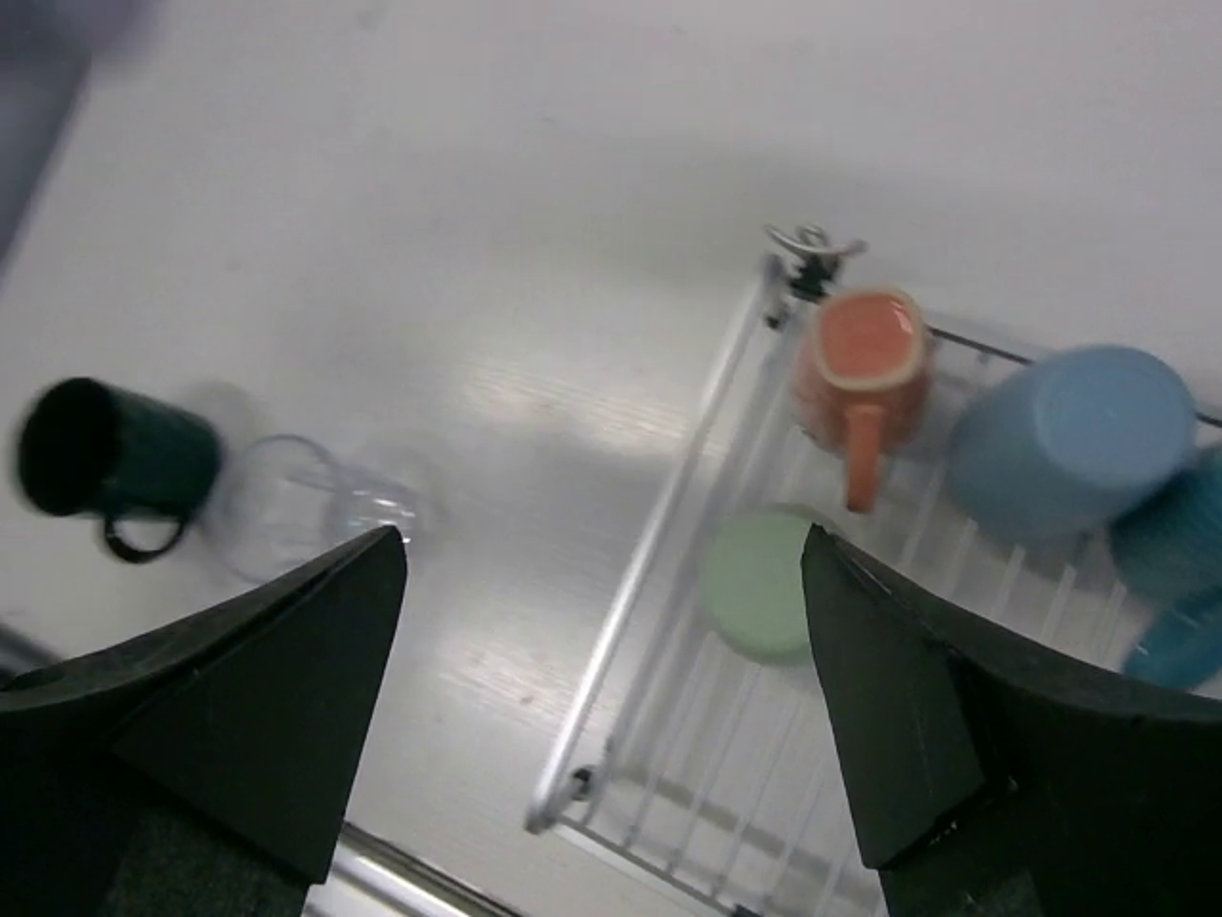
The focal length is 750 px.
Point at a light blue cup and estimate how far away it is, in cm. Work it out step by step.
Location: (1075, 440)
Edge pixels: (1031, 366), (1108, 521)
Span in pixels = √((1108 - 1031)² + (521 - 366)²) = 173 px
Real span ≈ 6.6 cm
Distance = focal length × real span / span in pixels = 750 × 6.6 / 173 = 28.6 cm
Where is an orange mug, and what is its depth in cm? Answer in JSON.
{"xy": [863, 371], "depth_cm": 30.0}
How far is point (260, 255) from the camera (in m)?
0.554
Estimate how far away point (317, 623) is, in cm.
10.9
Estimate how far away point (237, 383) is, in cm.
53.8
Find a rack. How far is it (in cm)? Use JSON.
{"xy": [694, 772], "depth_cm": 41.7}
